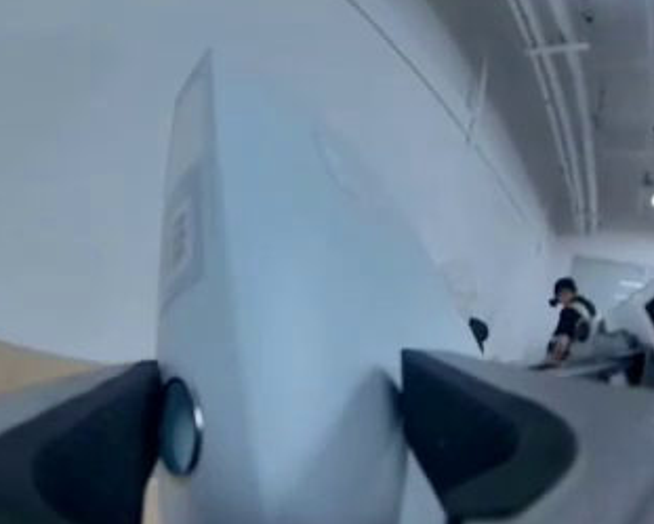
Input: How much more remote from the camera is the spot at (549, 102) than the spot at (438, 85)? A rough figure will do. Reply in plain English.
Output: Behind the spot at (438, 85), at a greater camera distance, sits the spot at (549, 102), by 0.5 meters.
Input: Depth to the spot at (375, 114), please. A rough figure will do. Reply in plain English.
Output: Looking through the camera, the spot at (375, 114) is about 1.2 meters away.
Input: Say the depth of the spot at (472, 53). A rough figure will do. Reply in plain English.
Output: Judging by eye, the spot at (472, 53) is 1.8 meters from the camera.
